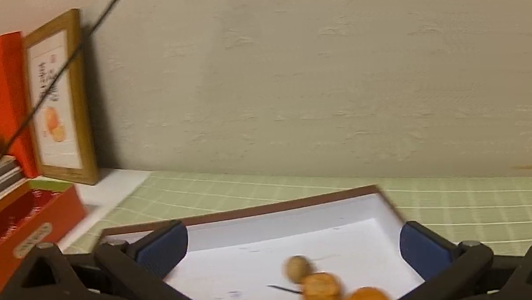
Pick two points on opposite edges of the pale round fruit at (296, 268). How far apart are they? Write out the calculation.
True size ≈ 2.7 cm
Endpoints: (287, 278), (308, 258)
Size in the image = √((308 - 287)² + (278 - 258)²) = 29 px
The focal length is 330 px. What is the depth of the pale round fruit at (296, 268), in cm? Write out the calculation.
Depth = focal length · true size / size in the image = 330 · 2.7 / 29 = 30.7 cm
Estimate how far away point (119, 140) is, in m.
0.62
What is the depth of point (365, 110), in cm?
46.2
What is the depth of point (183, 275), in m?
0.32
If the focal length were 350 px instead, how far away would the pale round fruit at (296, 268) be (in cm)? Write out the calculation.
Depth = focal length · true size / size in the image = 350 · 2.7 / 29 = 32.6 cm
